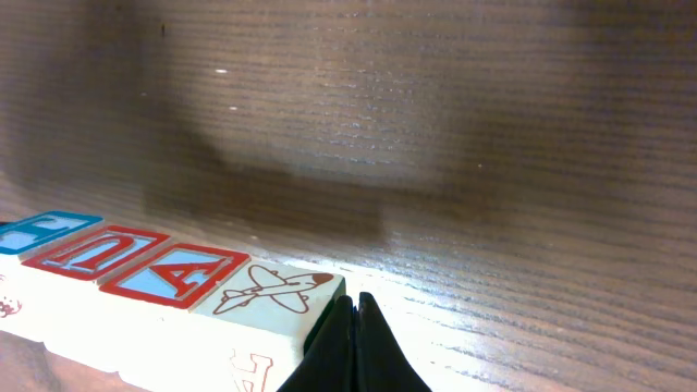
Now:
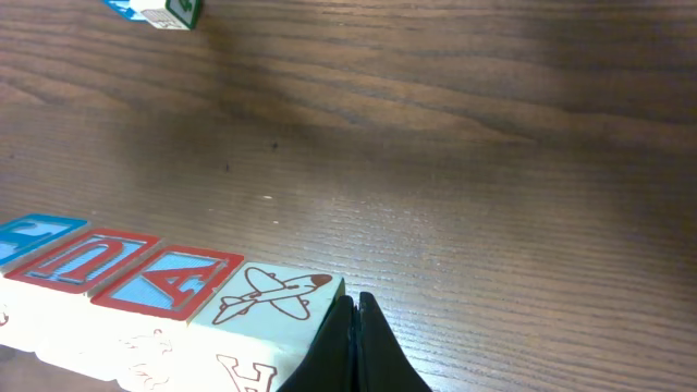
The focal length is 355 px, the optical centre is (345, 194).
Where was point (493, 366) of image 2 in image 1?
[559, 322]
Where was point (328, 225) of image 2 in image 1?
[308, 111]
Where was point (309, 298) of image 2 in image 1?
moved
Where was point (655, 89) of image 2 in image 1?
out of view
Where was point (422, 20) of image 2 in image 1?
out of view
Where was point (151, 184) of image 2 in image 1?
[65, 62]
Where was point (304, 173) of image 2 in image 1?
[272, 31]
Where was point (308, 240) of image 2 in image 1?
[280, 133]
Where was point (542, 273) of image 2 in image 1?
[660, 180]
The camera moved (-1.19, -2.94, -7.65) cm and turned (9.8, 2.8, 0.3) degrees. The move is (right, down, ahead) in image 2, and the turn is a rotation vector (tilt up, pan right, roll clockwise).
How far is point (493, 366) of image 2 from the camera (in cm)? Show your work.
Match in image 1: (559, 322)
Lens distortion: small
Without the rotation = (559, 322) rotated by (-9.8, -2.8, -0.3) degrees = (553, 390)
Parallax in x = 553 - 493 = 60 px
Pixels from centre = 553 - 345 = 208 px
Depth = (focal length · move right - pixels from centre · move ahead) / parallax = (355 · (-1.19) - 208 · (-7.65)) / 60 = (-422.45 - (-1591.2)) / 60 = 1168.75 / 60 = 19.5 cm
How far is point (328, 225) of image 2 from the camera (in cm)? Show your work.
Match in image 1: (308, 111)
Lens distortion: small
Without the rotation = (308, 111) rotated by (-9.8, -2.8, -0.3) degrees = (291, 173)
Parallax in y = 173 - 225 = -52 px
Pixels from centre = 173 - 194 = -21 px
Depth = (focal length · move down - pixels from centre · move ahead) / parallax = (355 · (-2.94) - (-21) · (-7.65)) / (-52) = (-1043.7 - 160.65) / (-52) = -1204.35 / (-52) = 23.2 cm
